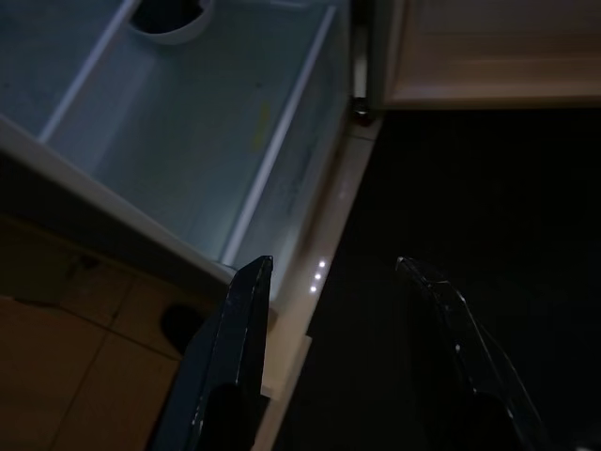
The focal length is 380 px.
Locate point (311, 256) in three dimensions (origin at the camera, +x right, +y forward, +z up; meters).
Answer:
(0.014, 0.700, -0.059)

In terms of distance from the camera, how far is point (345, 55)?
2.101ft

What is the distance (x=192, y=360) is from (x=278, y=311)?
1.943 feet

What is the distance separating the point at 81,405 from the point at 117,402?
7.0cm

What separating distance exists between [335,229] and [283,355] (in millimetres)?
241

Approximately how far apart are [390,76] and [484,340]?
0.70 m

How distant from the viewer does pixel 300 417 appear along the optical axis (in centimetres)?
59.0

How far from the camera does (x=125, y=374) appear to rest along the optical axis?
67.1 cm

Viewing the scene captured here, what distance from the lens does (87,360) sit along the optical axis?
2.277 feet

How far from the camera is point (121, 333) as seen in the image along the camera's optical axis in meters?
0.70

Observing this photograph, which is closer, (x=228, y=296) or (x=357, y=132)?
(x=228, y=296)

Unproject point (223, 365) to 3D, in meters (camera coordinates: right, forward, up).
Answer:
(-0.014, 0.068, -0.025)

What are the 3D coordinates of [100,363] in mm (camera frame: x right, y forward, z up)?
(-365, 688, -250)

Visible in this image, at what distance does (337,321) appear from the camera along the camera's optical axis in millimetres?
641

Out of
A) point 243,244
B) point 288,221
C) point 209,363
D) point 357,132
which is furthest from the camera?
point 357,132

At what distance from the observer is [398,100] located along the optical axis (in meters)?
0.76

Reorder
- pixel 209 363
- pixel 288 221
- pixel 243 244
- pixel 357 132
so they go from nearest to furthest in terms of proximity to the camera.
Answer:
pixel 209 363 → pixel 243 244 → pixel 288 221 → pixel 357 132

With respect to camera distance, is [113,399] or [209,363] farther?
[113,399]

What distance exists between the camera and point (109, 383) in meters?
0.67

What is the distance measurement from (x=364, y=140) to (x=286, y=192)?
0.33m

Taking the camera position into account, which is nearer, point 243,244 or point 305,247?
point 243,244

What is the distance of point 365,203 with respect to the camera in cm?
73.3
